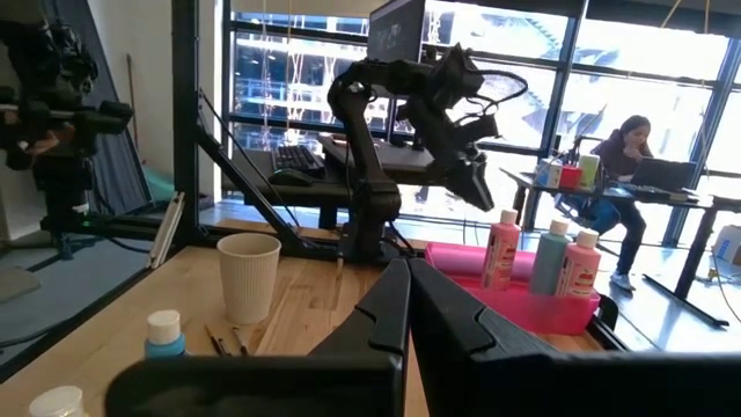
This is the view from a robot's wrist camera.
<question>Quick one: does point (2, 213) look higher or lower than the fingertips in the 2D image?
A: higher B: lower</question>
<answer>A</answer>
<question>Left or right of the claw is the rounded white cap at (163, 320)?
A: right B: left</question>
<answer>B</answer>
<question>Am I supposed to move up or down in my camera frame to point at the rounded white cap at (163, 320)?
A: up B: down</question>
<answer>B</answer>
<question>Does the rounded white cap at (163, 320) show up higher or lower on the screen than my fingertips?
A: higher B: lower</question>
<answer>B</answer>
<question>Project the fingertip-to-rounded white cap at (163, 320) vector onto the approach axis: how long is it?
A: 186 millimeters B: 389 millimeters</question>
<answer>A</answer>
